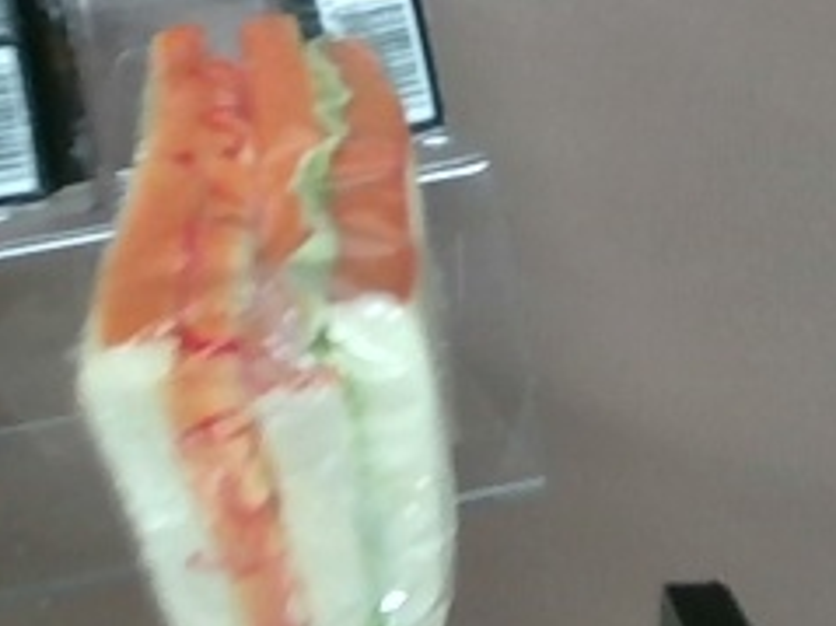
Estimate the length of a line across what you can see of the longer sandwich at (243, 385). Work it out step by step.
True size ≈ 5.0 cm
Edges: (86, 406), (436, 361)
Apparent size = √((436 - 86)² + (406 - 361)²) = 353 px
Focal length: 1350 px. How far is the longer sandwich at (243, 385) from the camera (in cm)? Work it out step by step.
Depth = focal length × true size / apparent size = 1350 × 5.0 / 353 = 19.1 cm
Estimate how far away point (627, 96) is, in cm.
45.1
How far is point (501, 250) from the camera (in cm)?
44.8
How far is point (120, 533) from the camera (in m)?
0.439
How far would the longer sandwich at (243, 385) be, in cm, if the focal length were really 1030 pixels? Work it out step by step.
Depth = focal length × true size / apparent size = 1030 × 5.0 / 353 = 14.6 cm
